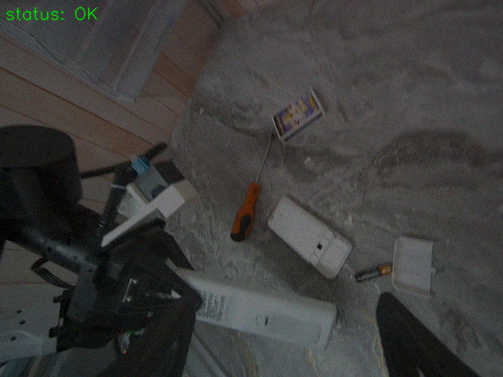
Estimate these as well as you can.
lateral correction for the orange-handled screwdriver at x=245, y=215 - left by 6cm
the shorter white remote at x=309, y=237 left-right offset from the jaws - right by 4cm
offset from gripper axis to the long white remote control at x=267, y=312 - left by 1cm / down by 12cm
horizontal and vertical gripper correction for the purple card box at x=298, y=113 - right by 3cm / up by 2cm
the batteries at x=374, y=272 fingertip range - 20cm
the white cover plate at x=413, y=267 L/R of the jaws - right
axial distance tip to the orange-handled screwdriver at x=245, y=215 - 24cm
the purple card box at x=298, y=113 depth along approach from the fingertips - 33cm
